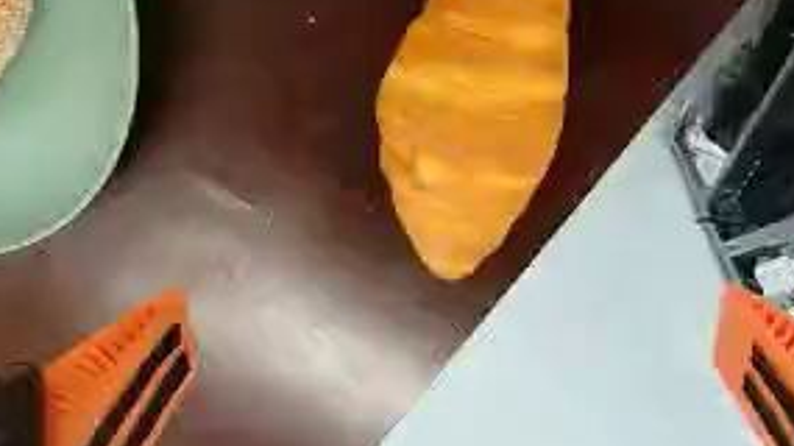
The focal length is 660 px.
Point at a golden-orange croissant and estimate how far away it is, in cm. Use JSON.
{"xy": [469, 104], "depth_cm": 22.6}
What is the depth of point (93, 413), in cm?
13.1
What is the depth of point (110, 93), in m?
0.28
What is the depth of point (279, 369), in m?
0.34
